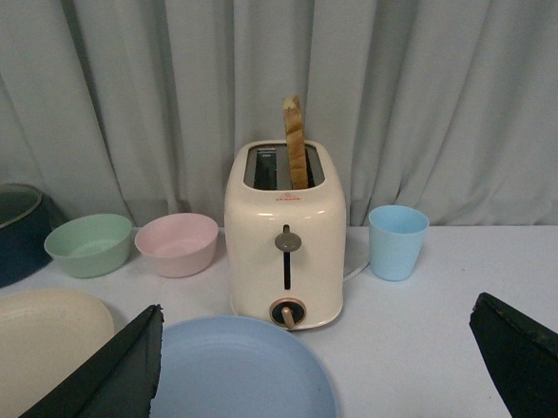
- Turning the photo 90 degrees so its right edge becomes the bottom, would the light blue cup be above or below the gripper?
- Below.
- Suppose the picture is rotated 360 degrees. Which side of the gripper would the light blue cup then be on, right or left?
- Right.
